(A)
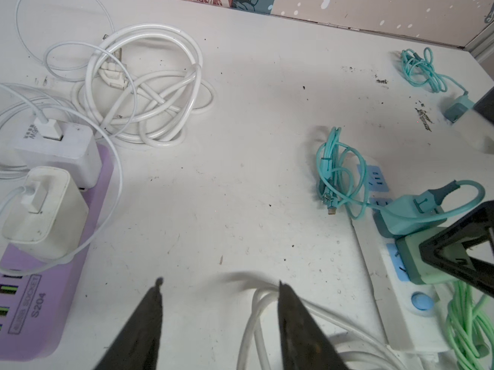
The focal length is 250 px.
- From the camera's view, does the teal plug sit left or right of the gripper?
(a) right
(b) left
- a
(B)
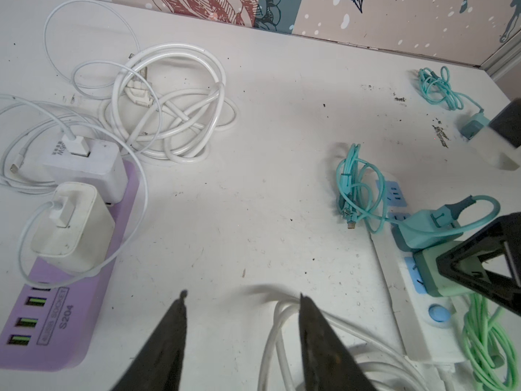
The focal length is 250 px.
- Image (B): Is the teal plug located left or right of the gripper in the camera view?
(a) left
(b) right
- b
